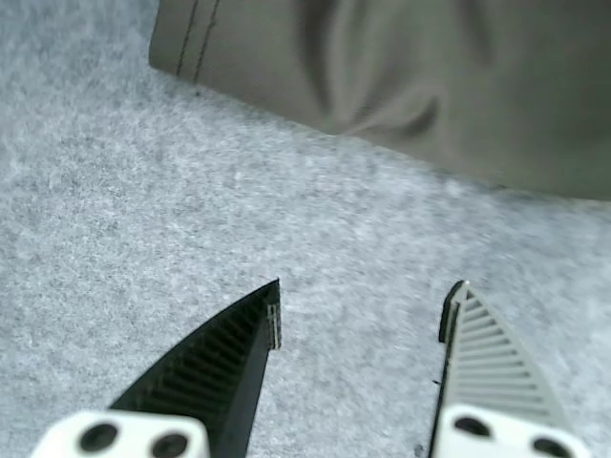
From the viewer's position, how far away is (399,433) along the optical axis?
0.248 meters

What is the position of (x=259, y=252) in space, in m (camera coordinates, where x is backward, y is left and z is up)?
(-0.198, 0.018, -0.012)

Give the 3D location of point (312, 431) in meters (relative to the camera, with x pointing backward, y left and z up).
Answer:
(-0.246, -0.008, -0.116)

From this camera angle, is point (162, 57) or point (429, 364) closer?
point (162, 57)

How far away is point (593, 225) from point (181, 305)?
0.191m

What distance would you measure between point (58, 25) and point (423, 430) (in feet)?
0.863

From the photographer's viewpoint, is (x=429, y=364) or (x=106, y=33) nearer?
(x=106, y=33)

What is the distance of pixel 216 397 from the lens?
8.6cm

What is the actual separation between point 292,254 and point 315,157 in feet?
0.152

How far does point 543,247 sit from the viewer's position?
7.73 inches

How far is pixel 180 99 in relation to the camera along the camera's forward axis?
0.170m

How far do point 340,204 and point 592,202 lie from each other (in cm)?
10.8

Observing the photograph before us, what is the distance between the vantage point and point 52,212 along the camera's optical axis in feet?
0.621

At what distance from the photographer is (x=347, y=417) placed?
241 mm

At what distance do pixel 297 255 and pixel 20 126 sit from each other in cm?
12.5

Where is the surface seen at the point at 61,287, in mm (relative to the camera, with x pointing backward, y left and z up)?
(-204, 111, -29)

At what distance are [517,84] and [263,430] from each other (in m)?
0.213

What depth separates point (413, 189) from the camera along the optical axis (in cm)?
18.5

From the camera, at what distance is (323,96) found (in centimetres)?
17.0

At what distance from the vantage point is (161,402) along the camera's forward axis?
8.1 cm
